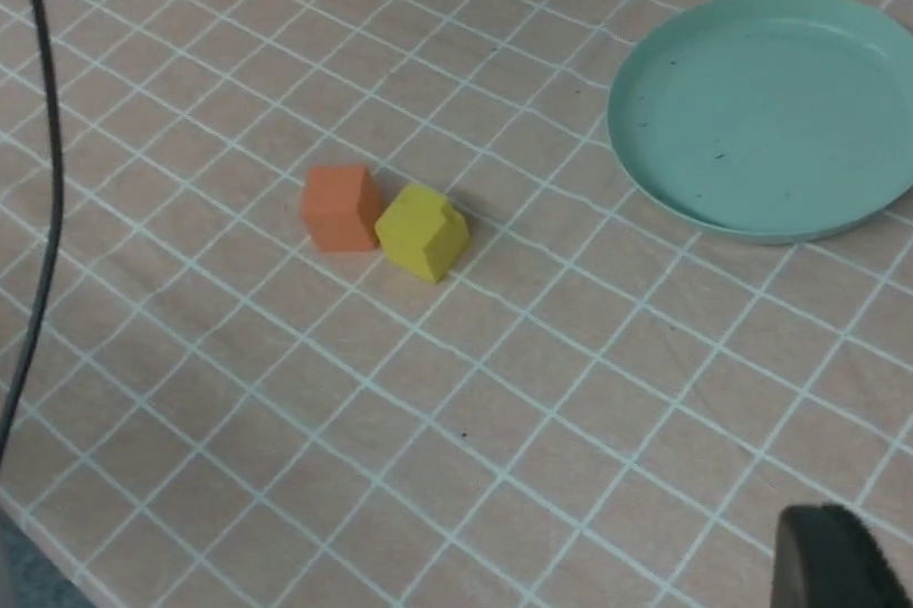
> Estimate the orange block located at <342, 205>'s real width, not how big it looks in the image. In cm, please. Number only.
4.5
> Camera distance of the orange block located at <342, 205>? In cm, please. Number only.
56.4
> Could you work out the distance between the orange block located at <342, 205> and the yellow block located at <421, 227>? In cm, please. Number only.
5.0
> Depth reading at the yellow block located at <421, 227>? In cm, please. Number only.
54.8
> How wide is the yellow block located at <421, 227> where the fingers would close on it? In cm, please. Number only.
4.7
